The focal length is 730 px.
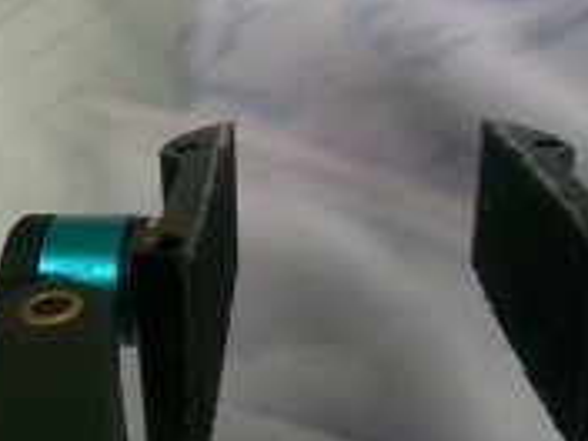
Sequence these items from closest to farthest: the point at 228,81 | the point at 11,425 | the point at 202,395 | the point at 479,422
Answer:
1. the point at 11,425
2. the point at 202,395
3. the point at 479,422
4. the point at 228,81

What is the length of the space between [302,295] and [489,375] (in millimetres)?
45

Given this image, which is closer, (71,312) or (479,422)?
(71,312)

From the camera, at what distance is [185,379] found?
7.7 centimetres

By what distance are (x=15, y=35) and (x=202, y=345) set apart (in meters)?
0.165

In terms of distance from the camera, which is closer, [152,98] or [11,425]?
[11,425]

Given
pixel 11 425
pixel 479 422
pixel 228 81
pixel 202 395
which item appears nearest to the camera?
pixel 11 425

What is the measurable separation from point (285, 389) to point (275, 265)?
0.029 meters

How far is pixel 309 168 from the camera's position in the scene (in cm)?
18.5

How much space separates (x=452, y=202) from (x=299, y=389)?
58mm

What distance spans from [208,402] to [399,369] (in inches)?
3.39

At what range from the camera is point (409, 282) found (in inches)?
6.76

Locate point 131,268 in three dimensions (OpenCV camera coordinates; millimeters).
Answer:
(-16, 5, 73)

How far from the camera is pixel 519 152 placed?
95 millimetres

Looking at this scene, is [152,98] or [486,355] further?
[152,98]

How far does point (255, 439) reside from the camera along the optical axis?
0.158 meters

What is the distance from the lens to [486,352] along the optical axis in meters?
0.164

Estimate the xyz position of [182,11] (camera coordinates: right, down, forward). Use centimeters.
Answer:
(-3.2, -6.0, 20.3)

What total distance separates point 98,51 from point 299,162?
0.070 meters

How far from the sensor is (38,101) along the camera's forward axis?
200 mm

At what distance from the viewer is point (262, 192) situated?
18.3 cm

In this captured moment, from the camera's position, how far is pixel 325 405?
0.160 meters

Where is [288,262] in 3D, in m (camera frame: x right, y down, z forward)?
(-0.001, 0.010, 0.175)
